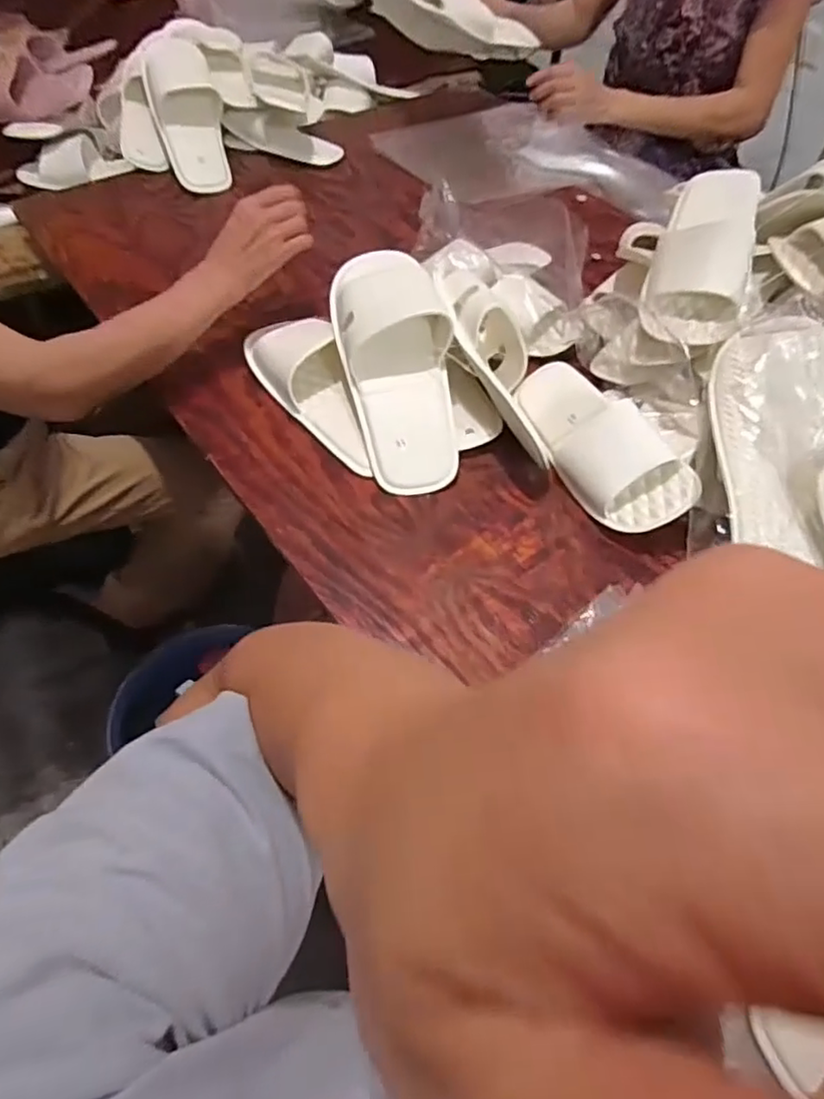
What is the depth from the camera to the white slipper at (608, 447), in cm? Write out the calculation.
Edges: (537, 369), (667, 525)
Physical span parallel to the image plane ≈ 20.8 cm
Apparent span = √((667 - 537)² + (525 - 369)²) = 203 px
Focal length ≈ 630 px
Distance = focal length × physical span / apparent span = 630 × 20.8 / 203 = 64.6 cm
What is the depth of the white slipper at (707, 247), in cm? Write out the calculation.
Edges: (728, 170), (684, 347)
Physical span parallel to the image plane ≈ 18.8 cm
Apparent span = √((728 - 684)² + (347 - 170)²) = 182 px
Distance = focal length × physical span / apparent span = 630 × 18.8 / 182 = 65.1 cm
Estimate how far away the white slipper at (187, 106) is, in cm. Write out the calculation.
Edges: (165, 38), (213, 194)
Physical span parallel to the image plane ≈ 25.3 cm
Apparent span = √((213 - 165)² + (194 - 38)²) = 163 px
Distance = focal length × physical span / apparent span = 630 × 25.3 / 163 = 97.8 cm
